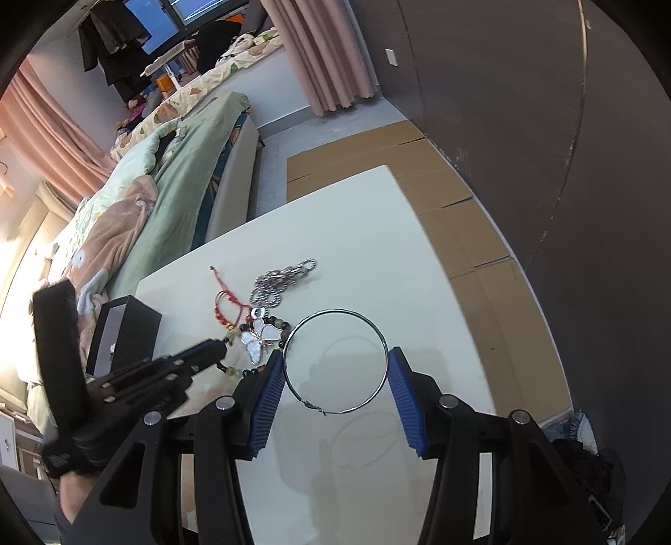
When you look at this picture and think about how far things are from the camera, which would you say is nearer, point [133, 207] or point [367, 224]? point [367, 224]
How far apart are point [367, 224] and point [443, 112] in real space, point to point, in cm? Around 81 cm.
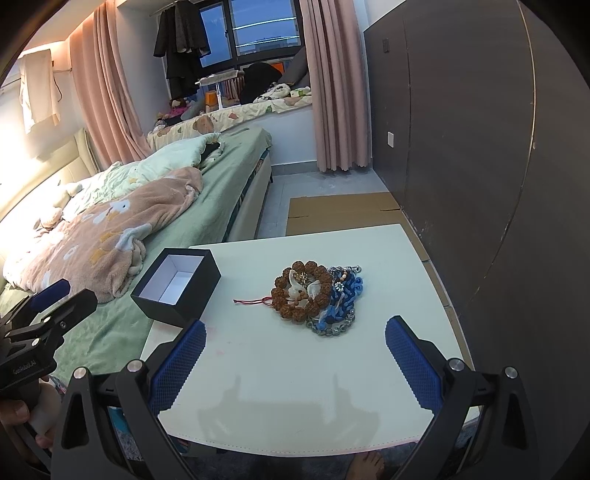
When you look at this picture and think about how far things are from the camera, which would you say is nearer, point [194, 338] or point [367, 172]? point [194, 338]
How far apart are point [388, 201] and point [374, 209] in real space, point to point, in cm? Around 15 cm.
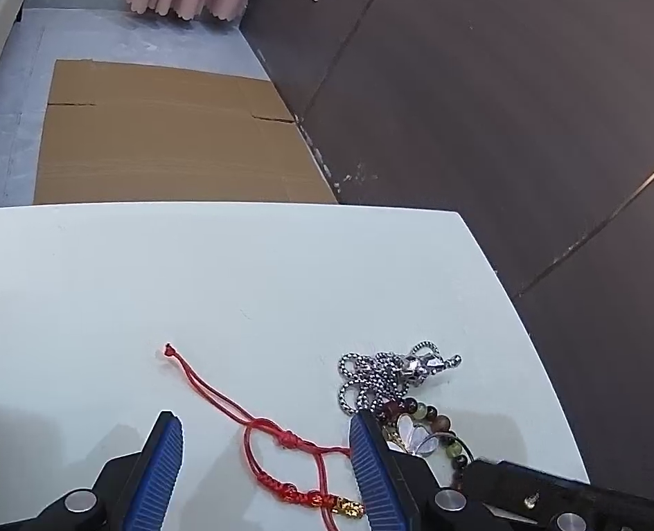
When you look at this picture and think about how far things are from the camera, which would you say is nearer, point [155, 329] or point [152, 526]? point [152, 526]
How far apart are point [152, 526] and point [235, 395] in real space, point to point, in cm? Around 9 cm.
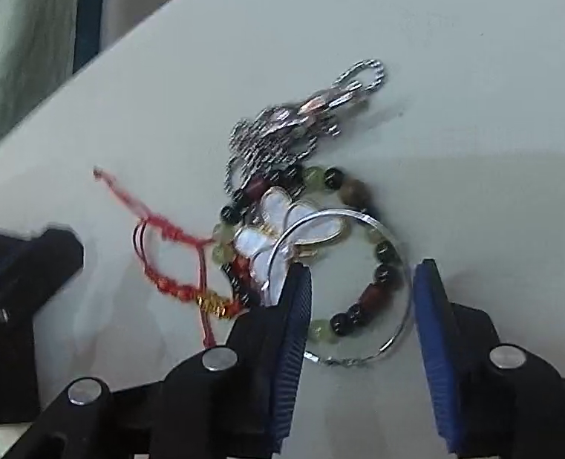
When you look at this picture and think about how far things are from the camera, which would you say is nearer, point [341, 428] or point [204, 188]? point [341, 428]
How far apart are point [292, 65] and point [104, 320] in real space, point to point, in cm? Around 15 cm.
